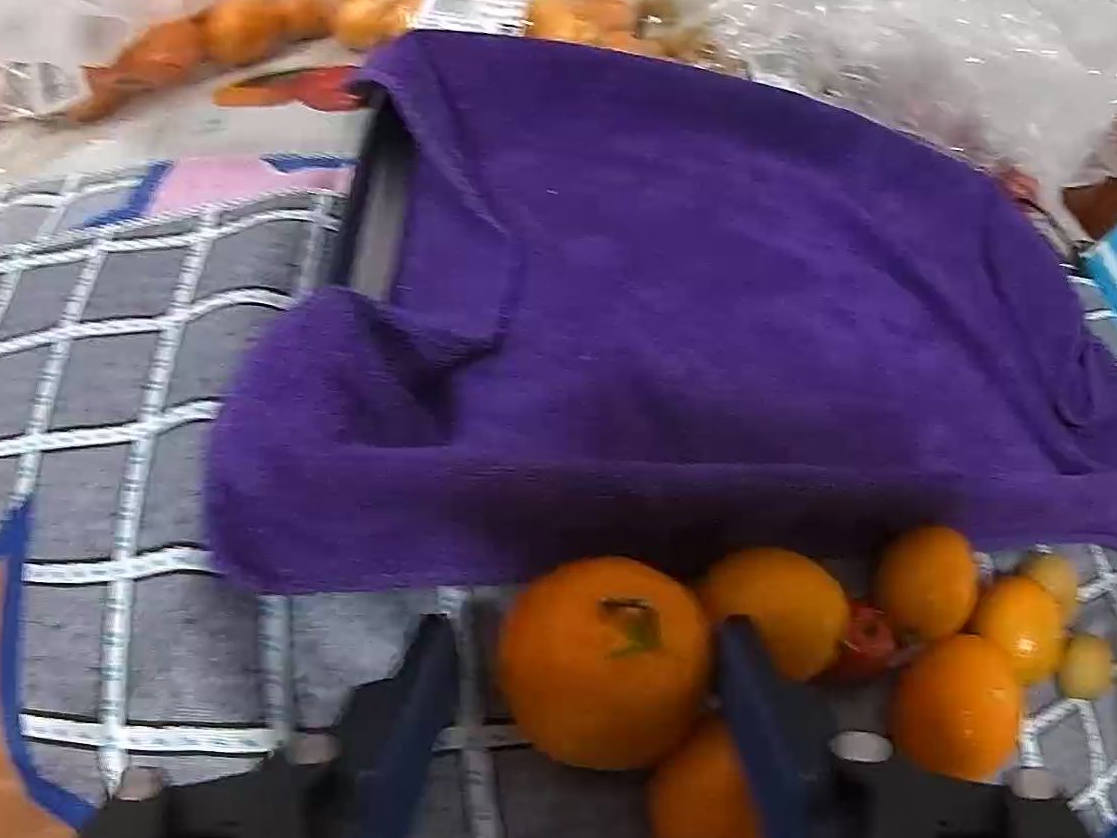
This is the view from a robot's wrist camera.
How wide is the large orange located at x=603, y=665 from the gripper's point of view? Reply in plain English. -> From the image, the width of the large orange located at x=603, y=665 is estimated at 39 millimeters.
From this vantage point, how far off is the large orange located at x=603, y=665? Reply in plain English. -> Along the camera's viewing axis, the large orange located at x=603, y=665 is 101 millimeters out.
